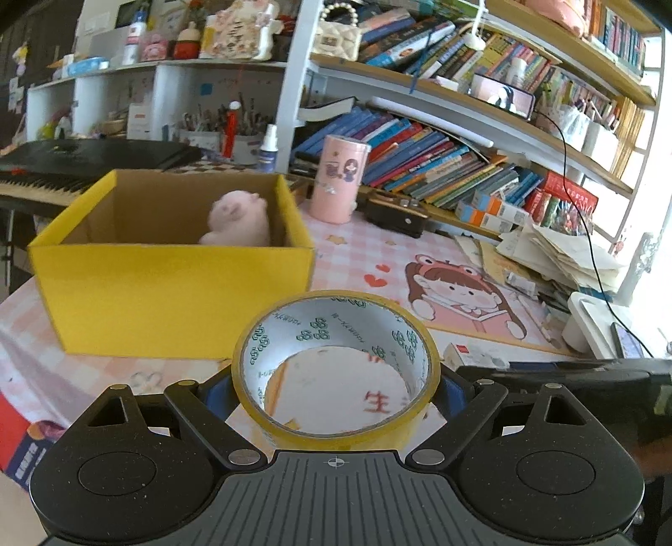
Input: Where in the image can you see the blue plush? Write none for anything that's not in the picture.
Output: none
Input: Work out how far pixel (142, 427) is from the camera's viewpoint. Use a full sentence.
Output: The image puts pixel (142, 427) at a depth of 6.3 centimeters.
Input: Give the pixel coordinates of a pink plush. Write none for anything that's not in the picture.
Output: (240, 219)
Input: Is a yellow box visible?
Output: yes
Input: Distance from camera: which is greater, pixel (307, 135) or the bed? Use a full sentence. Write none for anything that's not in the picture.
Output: none
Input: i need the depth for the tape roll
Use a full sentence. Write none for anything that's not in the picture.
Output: The tape roll sits 30.1 centimeters from the camera.
